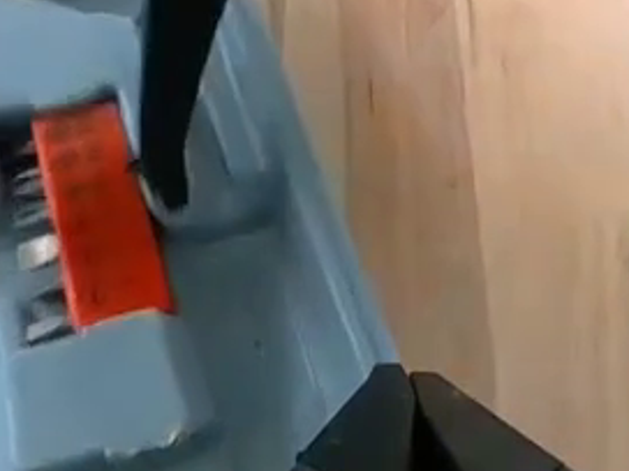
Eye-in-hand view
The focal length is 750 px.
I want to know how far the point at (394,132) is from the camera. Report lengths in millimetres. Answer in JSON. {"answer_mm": 185}
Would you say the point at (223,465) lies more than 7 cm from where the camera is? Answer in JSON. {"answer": true}
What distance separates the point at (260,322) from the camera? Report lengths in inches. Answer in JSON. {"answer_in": 5.3}
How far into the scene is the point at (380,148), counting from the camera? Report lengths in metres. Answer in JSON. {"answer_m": 0.183}
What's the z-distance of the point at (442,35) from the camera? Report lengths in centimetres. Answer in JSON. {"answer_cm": 20.3}
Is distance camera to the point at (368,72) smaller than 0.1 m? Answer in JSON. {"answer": false}
